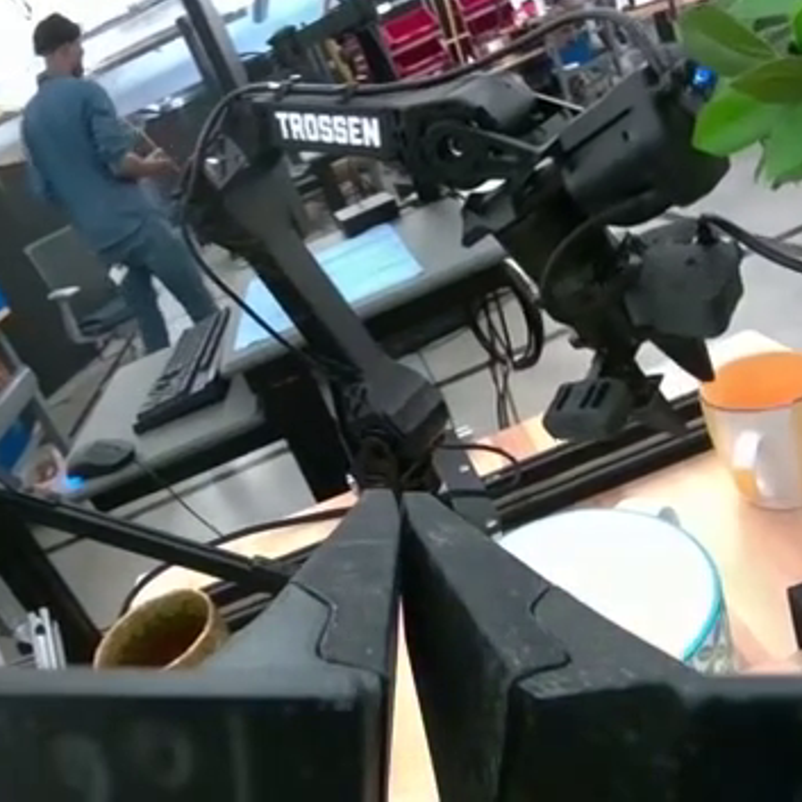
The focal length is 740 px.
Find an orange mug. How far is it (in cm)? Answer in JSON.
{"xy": [775, 428], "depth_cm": 54.8}
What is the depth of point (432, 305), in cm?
106.5
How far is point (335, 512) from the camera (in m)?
0.824
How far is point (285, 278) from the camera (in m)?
0.616
